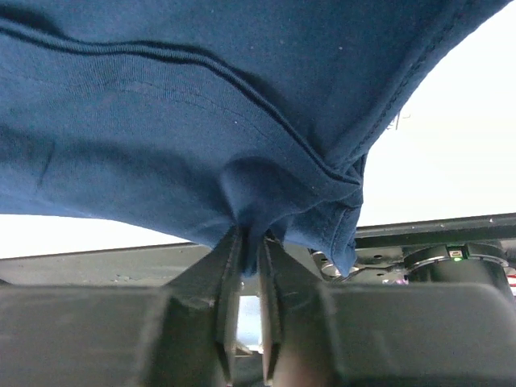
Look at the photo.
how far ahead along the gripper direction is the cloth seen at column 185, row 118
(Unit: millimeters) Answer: 22 millimeters
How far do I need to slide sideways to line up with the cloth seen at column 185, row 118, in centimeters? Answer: Left 2.6 centimeters
